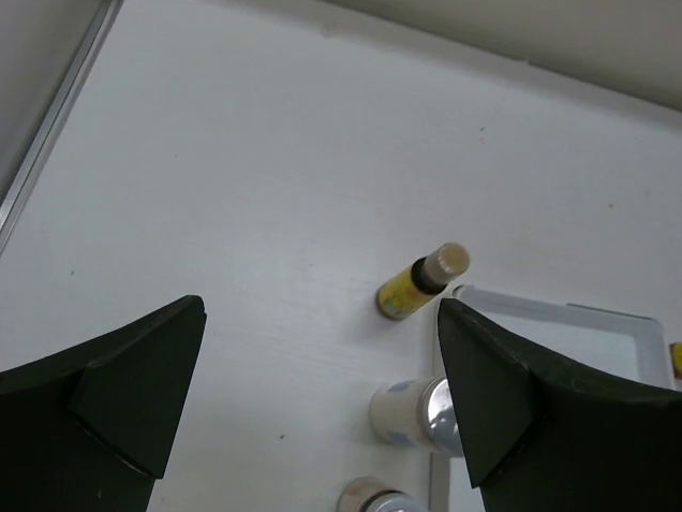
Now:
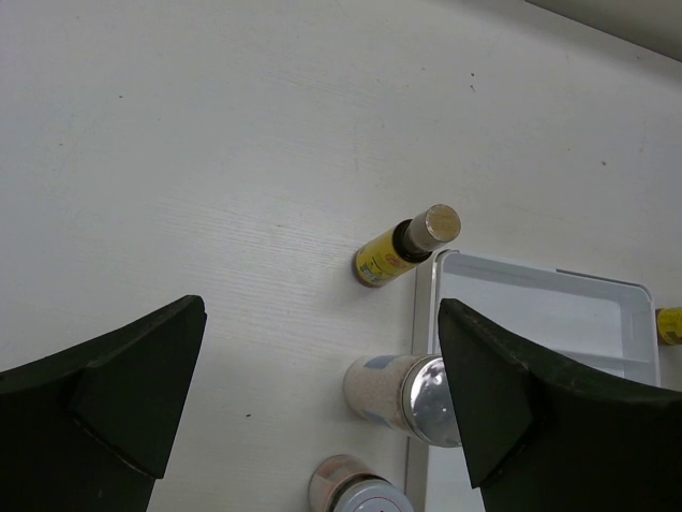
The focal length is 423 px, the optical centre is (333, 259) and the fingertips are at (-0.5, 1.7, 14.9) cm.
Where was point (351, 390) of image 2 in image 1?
[376, 413]
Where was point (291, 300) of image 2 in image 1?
[320, 331]
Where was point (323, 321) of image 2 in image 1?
[350, 351]
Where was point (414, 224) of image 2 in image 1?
[429, 260]
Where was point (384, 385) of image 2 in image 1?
[405, 404]
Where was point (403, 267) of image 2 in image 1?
[422, 300]
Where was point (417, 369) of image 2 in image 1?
[434, 386]
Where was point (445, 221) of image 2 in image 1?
[456, 256]
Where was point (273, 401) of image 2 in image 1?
[304, 425]
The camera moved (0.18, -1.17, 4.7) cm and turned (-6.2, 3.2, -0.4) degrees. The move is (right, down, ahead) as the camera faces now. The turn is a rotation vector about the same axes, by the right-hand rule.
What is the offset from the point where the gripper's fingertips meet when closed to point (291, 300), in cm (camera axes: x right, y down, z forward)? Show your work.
Same point in image 1: (320, 331)
Lens distortion: small
Without the rotation = (320, 331) rotated by (6.2, -3.2, 0.4) degrees = (296, 285)
Parallax in y = 285 − 300 = -15 px
Pixels from centre = 285 − 259 = 26 px
Depth = (focal length × move down − pixels from centre × move ahead) / parallax = (423 × (-1.17) − 26 × 4.7) / (-15) = (-494.91 − 122.2) / (-15) = -617.11 / (-15) = 41.1 cm
Right of the camera = (x − centre x) × depth / focal length = (291 − 333) × 41.1 / 423 = -4.1 cm
Down from the camera = (y − centre y) × depth / focal length = (300 − 259) × 41.1 / 423 = 4.0 cm
Offset = (right, down, depth) − fingertips = (-4.1, 4.0, 41.1) − (-0.5, 1.7, 14.9) = (-3.6, 2.3, 26.2) cm
Between the fingers? no
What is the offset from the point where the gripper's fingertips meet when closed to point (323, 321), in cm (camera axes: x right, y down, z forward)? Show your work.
Same point in image 1: (350, 351)
Lens distortion: small
Without the rotation = (350, 351) rotated by (6.2, -3.2, 0.4) degrees = (326, 304)
Parallax in y = 304 − 321 = -17 px
Pixels from centre = 304 − 259 = 45 px
Depth = (focal length × move down − pixels from centre × move ahead) / parallax = (423 × (-1.17) − 45 × 4.7) / (-17) = (-494.91 − 211.5) / (-17) = -706.41 / (-17) = 41.6 cm
Right of the camera = (x − centre x) × depth / focal length = (323 − 333) × 41.6 / 423 = -1.0 cm
Down from the camera = (y − centre y) × depth / focal length = (321 − 259) × 41.6 / 423 = 6.1 cm
Offset = (right, down, depth) − fingertips = (-1.0, 6.1, 41.6) − (-0.5, 1.7, 14.9) = (-0.5, 4.4, 26.7) cm
Between the fingers? no
